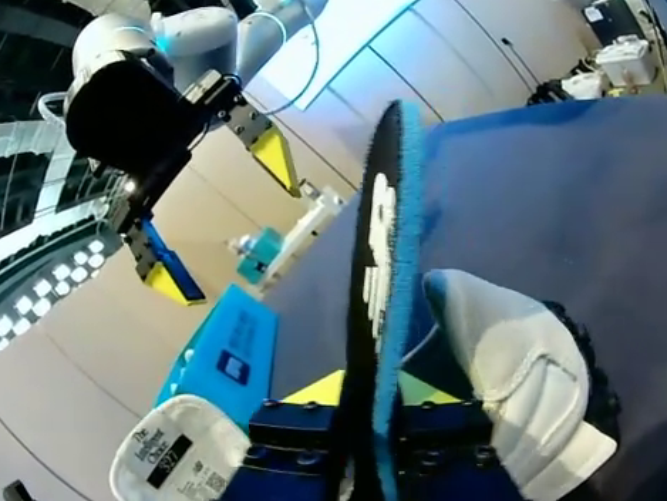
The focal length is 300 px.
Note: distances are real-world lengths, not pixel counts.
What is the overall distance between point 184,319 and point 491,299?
2.65 m

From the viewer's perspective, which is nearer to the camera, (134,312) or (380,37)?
(380,37)

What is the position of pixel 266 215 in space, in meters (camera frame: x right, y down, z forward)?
(-0.533, -0.275, 2.340)

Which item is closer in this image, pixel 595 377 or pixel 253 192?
pixel 595 377

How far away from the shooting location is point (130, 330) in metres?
1.87

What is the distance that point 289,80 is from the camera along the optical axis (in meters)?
1.52

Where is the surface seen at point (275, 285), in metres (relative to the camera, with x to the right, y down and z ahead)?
(-0.193, 0.113, 0.973)

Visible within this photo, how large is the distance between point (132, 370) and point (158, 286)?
2144 mm

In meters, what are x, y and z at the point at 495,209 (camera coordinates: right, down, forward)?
(0.176, -0.046, 0.293)

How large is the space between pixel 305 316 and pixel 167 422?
433 mm

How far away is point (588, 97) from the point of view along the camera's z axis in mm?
1270

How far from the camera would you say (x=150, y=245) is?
0.558 feet

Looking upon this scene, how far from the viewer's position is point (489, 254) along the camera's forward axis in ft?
0.85

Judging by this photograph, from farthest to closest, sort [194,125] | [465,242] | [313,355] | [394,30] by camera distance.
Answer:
[394,30] → [313,355] → [465,242] → [194,125]

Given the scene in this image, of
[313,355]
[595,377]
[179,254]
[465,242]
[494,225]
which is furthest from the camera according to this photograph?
[179,254]

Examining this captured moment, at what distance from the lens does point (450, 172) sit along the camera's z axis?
0.46 m

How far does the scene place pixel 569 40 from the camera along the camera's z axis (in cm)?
145.9

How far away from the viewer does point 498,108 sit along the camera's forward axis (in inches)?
72.21

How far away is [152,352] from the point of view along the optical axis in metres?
1.89

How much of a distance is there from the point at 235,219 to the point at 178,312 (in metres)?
0.94

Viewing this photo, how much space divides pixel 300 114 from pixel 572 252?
207.8cm

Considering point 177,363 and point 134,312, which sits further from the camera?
point 134,312

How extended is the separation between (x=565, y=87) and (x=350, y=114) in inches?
61.78
